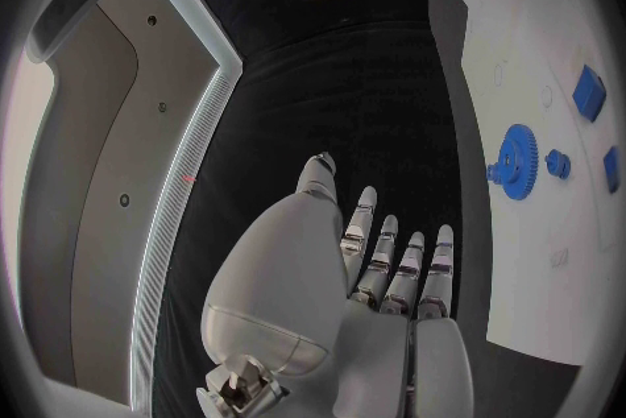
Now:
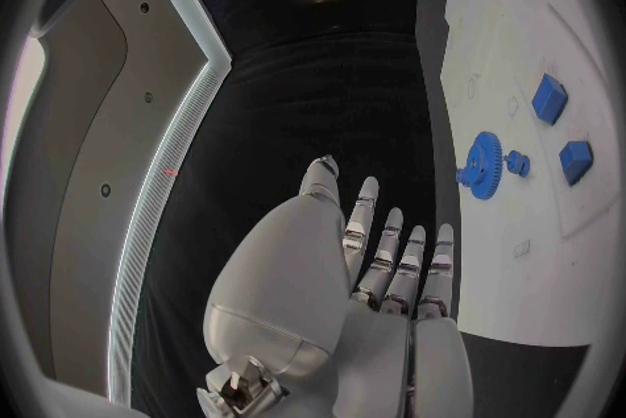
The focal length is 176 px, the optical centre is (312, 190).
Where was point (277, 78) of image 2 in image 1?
[289, 77]
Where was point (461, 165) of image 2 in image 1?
[492, 161]
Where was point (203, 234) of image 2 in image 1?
[222, 238]
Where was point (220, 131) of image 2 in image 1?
[235, 135]
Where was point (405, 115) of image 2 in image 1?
[423, 106]
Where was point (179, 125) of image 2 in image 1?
[195, 132]
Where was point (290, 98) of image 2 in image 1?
[304, 96]
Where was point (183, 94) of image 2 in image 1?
[197, 101]
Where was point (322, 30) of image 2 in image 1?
[332, 25]
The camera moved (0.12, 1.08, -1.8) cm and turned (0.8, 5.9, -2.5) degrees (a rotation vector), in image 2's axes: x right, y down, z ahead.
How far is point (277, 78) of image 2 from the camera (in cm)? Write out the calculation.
Match in image 1: (289, 77)
Lens distortion: too large to triangulate
Depth by eye ≈ 110.1 cm
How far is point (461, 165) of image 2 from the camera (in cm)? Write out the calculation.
Match in image 1: (492, 161)
Lens distortion: too large to triangulate
Depth by eye ≈ 19.9 cm
